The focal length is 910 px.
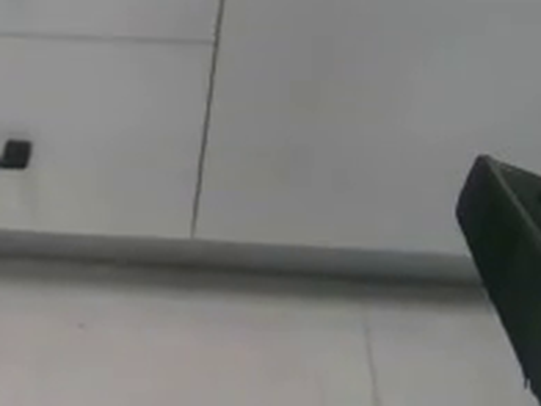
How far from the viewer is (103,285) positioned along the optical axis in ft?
2.84

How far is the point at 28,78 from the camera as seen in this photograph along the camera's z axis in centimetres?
64.9

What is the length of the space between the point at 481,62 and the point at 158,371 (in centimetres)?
37.7

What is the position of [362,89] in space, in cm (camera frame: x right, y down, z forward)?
(6.1, -8.1, 68.5)

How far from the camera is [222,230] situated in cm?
79.2

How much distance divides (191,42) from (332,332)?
352 mm

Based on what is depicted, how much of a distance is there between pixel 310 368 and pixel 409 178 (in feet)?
0.67

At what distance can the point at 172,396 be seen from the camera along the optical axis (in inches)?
31.71

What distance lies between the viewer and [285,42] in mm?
648

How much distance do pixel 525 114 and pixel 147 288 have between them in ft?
1.21

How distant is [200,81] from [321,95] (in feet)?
0.29

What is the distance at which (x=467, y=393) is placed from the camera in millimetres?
863

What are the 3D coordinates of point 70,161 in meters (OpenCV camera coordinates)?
(-0.163, -0.034, 0.717)

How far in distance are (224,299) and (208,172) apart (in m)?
0.18

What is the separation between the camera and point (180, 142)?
28.00 inches

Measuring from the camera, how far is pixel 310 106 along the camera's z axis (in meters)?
0.69

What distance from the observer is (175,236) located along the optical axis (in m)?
0.79

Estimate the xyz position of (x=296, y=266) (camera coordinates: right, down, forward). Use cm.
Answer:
(2.0, 6.1, 90.4)
